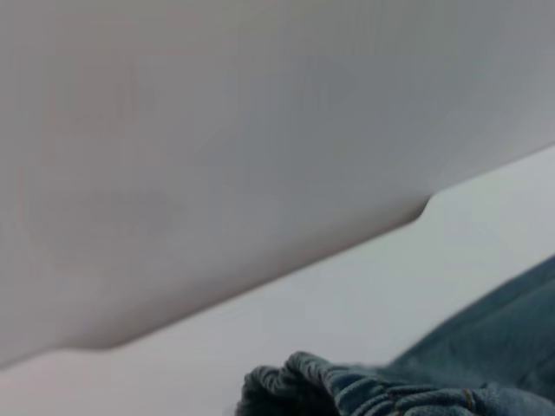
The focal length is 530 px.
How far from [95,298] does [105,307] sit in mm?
14

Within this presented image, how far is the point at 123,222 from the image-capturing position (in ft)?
1.186

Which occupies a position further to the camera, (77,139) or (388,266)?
(388,266)

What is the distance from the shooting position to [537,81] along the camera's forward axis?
515 millimetres

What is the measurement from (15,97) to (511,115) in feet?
1.467

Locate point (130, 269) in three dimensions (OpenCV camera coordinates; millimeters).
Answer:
(-104, 44, 392)

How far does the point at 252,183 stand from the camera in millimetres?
402

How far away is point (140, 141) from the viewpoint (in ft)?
1.082

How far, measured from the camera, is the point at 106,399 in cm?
37.7

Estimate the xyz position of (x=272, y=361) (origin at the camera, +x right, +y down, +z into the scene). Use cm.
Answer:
(0.1, 11.3, 39.6)

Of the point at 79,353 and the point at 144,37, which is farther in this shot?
the point at 79,353

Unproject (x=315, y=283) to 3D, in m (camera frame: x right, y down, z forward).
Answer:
(0.037, 0.063, 0.450)

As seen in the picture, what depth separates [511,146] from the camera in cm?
56.1

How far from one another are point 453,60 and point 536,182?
0.190 metres

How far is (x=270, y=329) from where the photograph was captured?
41.7cm

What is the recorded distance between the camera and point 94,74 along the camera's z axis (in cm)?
29.0

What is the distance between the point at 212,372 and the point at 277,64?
0.225m

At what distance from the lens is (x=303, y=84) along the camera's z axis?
36.8cm

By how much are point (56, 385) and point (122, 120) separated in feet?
0.669

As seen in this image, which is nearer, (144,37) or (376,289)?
(144,37)

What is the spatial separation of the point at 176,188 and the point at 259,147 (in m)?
0.067
